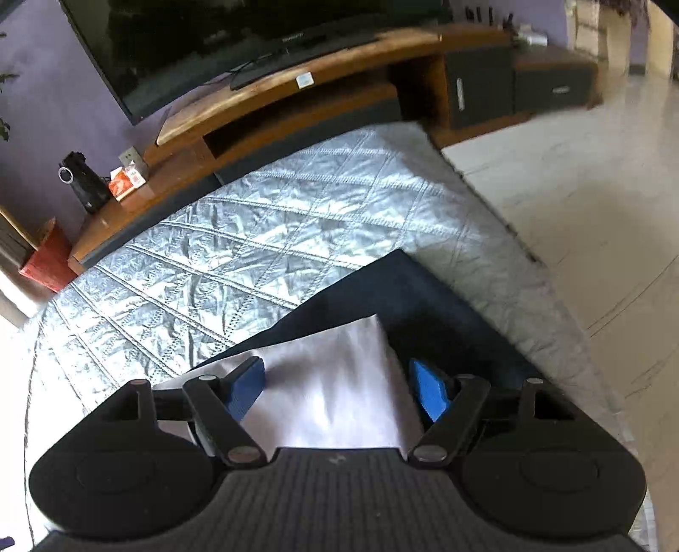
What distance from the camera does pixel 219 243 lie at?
0.921ft

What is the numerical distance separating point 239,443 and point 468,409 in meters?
0.057

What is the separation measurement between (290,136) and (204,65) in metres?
0.365

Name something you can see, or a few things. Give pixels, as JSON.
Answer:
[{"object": "white garment", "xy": [339, 352]}, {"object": "dark jacket", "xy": [407, 289]}]

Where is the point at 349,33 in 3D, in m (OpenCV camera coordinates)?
(0.043, -0.814, 0.756)

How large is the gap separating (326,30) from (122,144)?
2.908 feet

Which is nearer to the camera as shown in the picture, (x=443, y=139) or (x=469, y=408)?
(x=469, y=408)

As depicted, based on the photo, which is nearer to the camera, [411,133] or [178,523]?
[178,523]

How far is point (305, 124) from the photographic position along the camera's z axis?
76.0cm

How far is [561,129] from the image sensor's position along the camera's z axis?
3.194ft

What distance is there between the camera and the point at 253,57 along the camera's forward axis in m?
0.730

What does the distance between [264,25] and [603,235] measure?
1159 mm

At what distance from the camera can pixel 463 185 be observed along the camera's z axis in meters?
0.270

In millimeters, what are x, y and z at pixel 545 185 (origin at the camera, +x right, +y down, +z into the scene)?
(684, -343, 827)

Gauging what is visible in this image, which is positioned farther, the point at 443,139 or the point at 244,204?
the point at 443,139

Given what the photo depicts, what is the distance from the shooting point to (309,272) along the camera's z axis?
24.1 cm

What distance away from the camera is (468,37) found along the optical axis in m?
0.714

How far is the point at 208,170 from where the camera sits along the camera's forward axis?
2.454 ft
